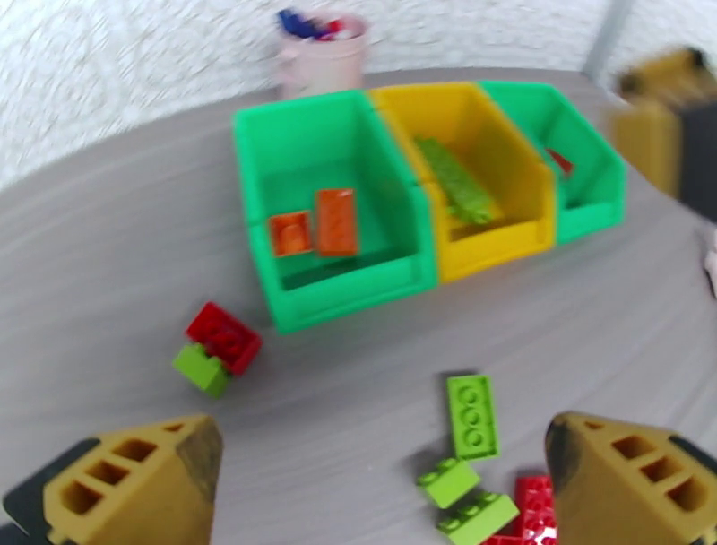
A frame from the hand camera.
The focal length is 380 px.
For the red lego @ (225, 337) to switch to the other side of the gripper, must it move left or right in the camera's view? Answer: right
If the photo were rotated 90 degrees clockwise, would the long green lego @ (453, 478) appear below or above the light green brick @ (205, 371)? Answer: below
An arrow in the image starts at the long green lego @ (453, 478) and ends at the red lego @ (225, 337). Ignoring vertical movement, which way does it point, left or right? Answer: left
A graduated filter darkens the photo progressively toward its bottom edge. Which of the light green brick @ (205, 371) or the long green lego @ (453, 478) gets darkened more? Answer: the long green lego
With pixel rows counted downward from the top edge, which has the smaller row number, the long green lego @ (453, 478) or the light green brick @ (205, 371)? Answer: the light green brick
